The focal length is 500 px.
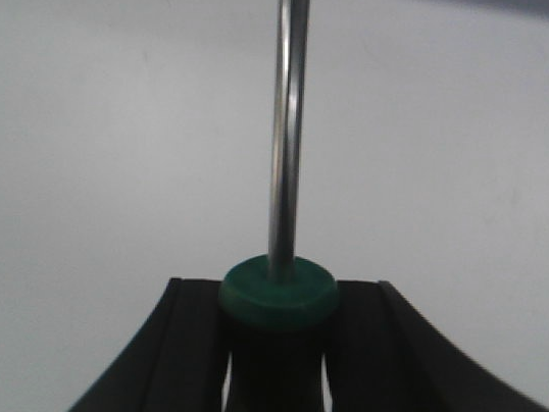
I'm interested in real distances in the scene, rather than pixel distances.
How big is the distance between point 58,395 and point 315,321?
13.08 inches

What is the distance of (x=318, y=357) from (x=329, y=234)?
297 millimetres

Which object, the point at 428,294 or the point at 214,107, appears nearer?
the point at 428,294

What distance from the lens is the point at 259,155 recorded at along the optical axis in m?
0.43

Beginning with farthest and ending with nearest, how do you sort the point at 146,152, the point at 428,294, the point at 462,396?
the point at 146,152, the point at 428,294, the point at 462,396

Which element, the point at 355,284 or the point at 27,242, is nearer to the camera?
the point at 355,284

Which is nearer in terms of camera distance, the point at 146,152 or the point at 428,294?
the point at 428,294

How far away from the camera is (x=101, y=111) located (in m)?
0.46

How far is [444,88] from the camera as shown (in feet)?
1.42

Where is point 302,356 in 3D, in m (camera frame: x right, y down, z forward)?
(0.005, 0.029, 0.098)

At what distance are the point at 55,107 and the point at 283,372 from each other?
1.441 feet

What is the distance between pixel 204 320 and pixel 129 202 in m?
0.35

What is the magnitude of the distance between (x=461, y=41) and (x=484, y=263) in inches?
8.17

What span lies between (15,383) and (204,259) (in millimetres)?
157

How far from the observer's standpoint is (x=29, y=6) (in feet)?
1.72

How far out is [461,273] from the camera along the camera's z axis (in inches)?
14.62

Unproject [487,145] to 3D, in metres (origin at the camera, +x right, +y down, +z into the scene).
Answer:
(0.173, -0.050, 0.409)

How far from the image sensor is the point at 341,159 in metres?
0.42

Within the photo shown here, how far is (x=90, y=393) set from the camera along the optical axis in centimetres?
7.7

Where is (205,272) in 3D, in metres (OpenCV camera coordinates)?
(-0.053, 0.051, 0.391)

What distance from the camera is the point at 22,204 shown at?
0.43 m

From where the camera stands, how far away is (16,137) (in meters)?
0.46

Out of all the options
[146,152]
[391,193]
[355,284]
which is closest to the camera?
[355,284]
